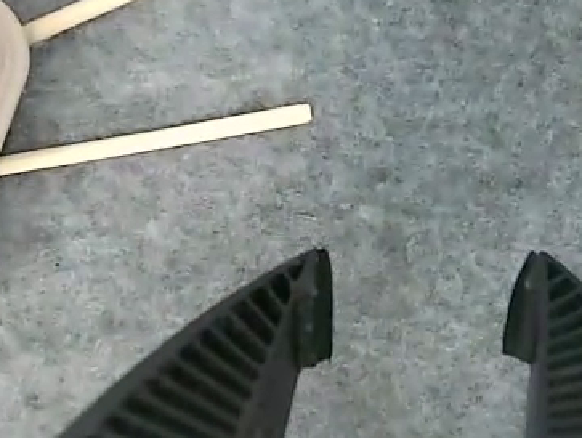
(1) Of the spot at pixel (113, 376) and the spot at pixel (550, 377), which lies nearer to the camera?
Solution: That would be the spot at pixel (550, 377).
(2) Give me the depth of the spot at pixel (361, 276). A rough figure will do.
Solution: Around 20 centimetres.
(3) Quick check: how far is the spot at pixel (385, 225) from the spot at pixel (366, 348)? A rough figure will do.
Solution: approx 4 centimetres
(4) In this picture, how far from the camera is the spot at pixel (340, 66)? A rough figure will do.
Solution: Depth: 20 centimetres.
